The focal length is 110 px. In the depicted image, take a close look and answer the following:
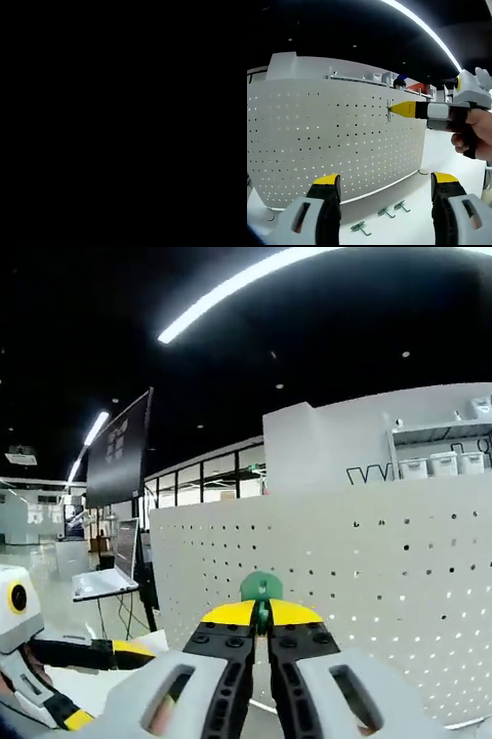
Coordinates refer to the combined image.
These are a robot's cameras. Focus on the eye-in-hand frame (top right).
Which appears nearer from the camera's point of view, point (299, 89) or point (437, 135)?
point (299, 89)

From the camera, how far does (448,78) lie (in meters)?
3.54

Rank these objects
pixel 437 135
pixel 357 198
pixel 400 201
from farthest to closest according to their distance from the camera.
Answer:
pixel 437 135, pixel 357 198, pixel 400 201

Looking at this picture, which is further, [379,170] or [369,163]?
[379,170]

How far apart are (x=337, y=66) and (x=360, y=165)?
284.0 centimetres

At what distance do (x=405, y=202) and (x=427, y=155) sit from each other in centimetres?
49.1

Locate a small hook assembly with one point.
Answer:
(389, 111)

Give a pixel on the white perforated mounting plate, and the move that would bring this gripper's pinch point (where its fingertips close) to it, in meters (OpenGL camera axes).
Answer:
(322, 138), offset (-0.132, 0.016, -0.125)

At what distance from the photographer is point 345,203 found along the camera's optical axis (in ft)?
0.92

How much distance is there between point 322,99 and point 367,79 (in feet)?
9.62

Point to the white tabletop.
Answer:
[409,194]

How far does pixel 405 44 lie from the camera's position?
2.08 metres

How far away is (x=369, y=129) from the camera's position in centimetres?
31.4

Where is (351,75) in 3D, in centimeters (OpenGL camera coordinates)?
(-51.9, 126.6, -270.5)

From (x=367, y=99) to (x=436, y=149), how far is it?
2.585 ft

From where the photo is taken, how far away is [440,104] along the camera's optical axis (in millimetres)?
124

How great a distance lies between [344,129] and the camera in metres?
0.28

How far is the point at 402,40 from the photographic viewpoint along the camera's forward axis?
6.417 ft

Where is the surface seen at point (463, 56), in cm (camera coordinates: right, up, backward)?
(275.8, 211.2, -187.7)

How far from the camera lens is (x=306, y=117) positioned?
0.22 metres
